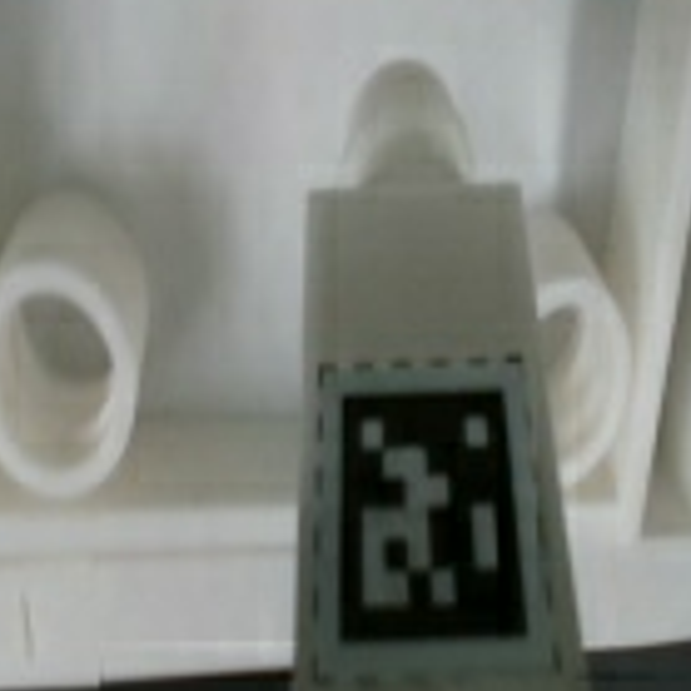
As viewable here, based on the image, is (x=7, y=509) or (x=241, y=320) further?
(x=241, y=320)

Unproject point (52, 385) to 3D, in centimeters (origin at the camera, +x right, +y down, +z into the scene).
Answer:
(-6.9, 0.5, 19.0)

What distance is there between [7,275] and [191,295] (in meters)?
0.045

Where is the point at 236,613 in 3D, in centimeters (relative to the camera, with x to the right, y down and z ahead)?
(-2.6, 3.7, 19.0)

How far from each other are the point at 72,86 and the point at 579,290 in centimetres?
11.8

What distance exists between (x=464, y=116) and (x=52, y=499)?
0.357ft

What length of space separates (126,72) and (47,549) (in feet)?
0.208

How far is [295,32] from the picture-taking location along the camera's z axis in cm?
18.3

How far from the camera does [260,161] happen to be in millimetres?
190

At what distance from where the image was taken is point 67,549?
18.2 cm

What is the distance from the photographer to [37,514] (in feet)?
0.588

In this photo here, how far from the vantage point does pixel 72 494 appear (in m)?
0.176

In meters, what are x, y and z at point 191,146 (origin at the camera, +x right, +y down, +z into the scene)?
(-0.036, -0.026, 0.187)

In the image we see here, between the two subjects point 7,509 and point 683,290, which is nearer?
point 7,509

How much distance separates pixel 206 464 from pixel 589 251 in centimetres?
10.3

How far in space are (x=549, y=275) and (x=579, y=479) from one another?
0.112ft

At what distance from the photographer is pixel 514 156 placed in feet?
0.643

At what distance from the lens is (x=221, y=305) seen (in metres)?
0.198

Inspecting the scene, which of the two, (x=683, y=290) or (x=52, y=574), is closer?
(x=52, y=574)

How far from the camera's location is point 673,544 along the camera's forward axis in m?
0.200

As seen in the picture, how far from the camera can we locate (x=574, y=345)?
0.199 metres
